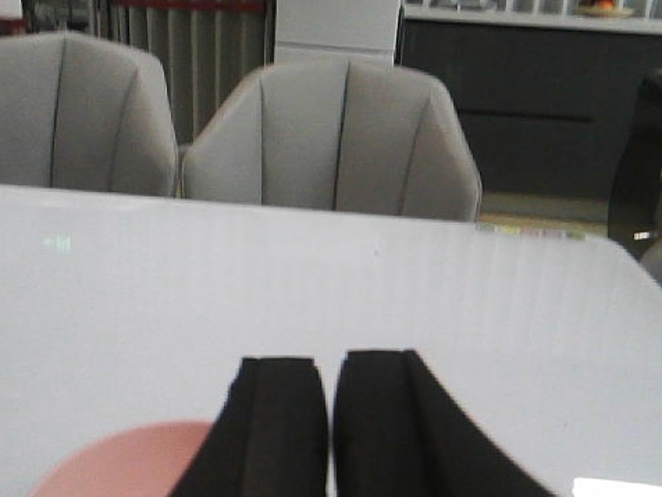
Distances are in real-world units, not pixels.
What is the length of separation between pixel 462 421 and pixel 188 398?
16.57 inches

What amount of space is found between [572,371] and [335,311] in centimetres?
20.5

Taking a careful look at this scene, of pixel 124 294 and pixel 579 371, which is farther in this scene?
pixel 124 294

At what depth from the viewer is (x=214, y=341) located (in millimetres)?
564

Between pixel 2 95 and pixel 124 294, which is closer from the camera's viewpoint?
pixel 124 294

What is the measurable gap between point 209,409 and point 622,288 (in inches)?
18.33

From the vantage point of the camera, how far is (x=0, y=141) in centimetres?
116.2

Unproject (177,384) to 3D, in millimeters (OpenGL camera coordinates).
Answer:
(-112, -99, -501)

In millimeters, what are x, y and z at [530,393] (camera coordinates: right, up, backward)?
(151, -109, -530)

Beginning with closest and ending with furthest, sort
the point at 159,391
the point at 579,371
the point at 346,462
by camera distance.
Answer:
1. the point at 346,462
2. the point at 159,391
3. the point at 579,371

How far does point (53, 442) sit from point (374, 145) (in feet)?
2.618

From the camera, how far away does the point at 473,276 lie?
0.729 meters

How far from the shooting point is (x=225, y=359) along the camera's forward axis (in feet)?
1.769

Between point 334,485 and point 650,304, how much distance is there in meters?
0.687

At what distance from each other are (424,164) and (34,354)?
0.704 metres

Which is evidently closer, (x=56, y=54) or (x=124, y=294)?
(x=124, y=294)

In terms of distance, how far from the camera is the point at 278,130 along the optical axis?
3.755 ft

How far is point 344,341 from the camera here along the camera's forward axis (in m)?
0.579

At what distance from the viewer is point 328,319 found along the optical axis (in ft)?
2.019

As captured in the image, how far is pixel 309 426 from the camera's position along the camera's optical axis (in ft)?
0.300

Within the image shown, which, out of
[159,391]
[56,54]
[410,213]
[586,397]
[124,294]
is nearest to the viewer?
[159,391]

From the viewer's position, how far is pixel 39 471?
408mm

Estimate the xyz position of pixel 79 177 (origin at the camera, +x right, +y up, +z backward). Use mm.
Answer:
(-436, 123, -1178)
